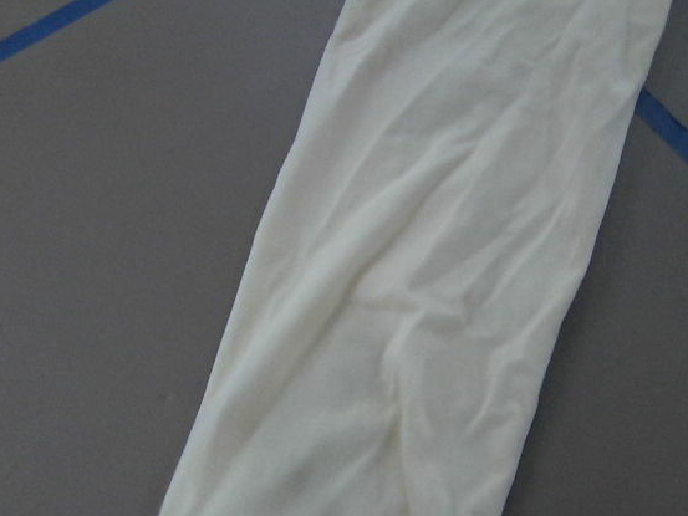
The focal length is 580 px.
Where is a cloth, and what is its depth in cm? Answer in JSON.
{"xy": [426, 236], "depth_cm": 19.3}
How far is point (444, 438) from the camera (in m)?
0.17
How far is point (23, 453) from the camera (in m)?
0.19
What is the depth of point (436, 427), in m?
0.17
